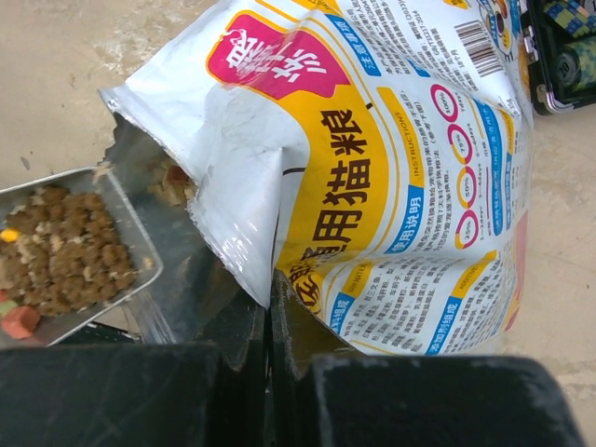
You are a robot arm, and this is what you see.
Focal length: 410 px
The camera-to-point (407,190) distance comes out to 0.158m.
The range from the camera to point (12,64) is 0.378m.
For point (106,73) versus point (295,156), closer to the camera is point (295,156).
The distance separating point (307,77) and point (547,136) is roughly 0.328m.
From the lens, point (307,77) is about 0.144m away.
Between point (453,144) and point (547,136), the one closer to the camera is point (453,144).
